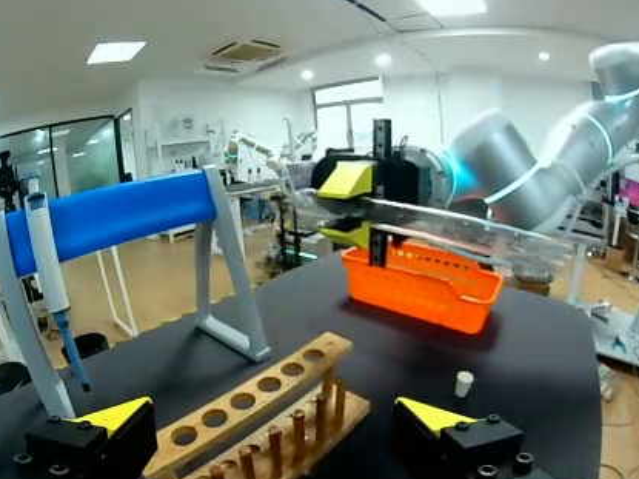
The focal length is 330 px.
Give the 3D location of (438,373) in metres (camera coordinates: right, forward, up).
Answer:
(0.167, 0.400, -0.175)

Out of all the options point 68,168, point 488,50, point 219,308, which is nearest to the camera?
point 219,308

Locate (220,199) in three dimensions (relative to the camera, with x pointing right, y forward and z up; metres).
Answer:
(-0.128, 0.417, 0.055)

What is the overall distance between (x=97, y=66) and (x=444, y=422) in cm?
466.6

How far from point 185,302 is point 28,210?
2406 millimetres

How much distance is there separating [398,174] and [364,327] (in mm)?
319

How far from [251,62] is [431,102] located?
9.444 feet

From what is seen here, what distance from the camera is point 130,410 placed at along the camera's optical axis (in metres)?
0.079

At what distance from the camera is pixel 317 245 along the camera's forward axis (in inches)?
112.15

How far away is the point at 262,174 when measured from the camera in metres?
3.932

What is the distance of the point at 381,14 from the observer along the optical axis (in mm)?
2872

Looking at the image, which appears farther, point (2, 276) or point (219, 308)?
point (219, 308)

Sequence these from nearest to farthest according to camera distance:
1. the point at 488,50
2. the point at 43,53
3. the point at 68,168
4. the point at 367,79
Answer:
the point at 43,53 < the point at 488,50 < the point at 68,168 < the point at 367,79

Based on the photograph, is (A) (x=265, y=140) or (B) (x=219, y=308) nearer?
(B) (x=219, y=308)

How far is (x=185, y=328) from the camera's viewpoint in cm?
52.4

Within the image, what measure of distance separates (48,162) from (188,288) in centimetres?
404.6

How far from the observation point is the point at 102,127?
15.502 feet

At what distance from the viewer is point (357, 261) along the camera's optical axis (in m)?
0.587

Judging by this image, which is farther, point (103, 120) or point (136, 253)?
point (103, 120)

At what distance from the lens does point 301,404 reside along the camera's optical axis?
33.2 cm

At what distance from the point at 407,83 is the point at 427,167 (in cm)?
558.7

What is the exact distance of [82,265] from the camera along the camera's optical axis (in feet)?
11.635

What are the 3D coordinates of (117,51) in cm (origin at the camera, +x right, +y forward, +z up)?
(-212.7, 273.5, 224.7)
